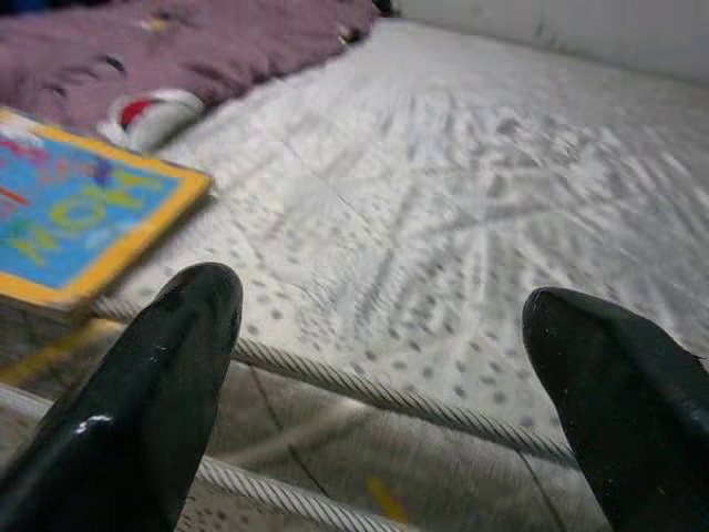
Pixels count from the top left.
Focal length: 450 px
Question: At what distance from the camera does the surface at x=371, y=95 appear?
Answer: 651 mm

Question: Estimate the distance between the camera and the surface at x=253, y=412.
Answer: 237 mm

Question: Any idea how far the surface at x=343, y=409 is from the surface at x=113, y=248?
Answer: 172 mm

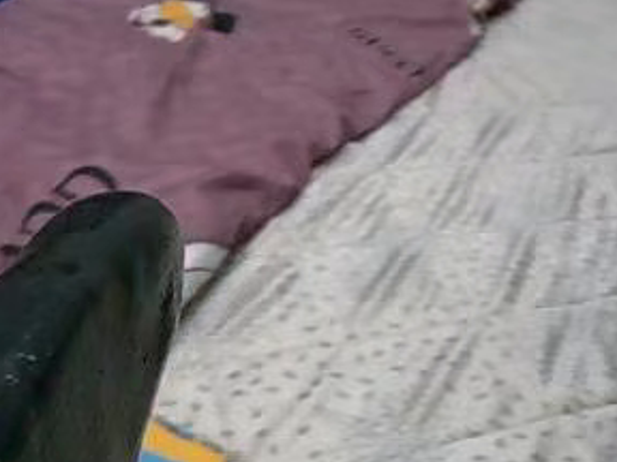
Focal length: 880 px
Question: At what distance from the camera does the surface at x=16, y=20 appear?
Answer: 859 mm

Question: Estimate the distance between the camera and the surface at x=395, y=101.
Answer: 810 mm

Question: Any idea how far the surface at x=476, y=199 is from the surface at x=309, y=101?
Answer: 170 mm

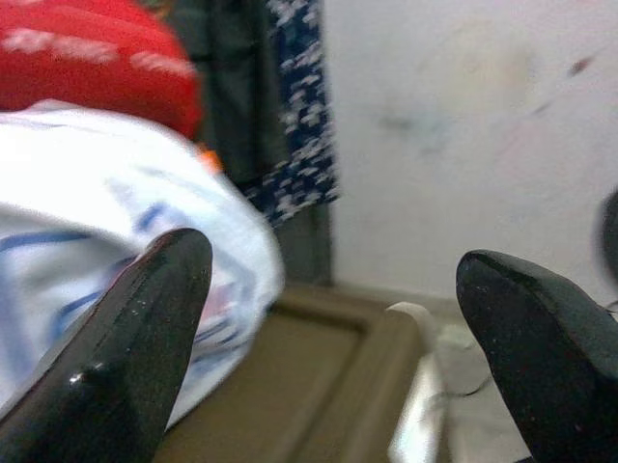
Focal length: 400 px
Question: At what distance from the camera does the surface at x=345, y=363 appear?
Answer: 305 mm

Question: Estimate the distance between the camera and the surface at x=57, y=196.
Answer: 205 mm

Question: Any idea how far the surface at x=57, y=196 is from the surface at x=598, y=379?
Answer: 232 mm

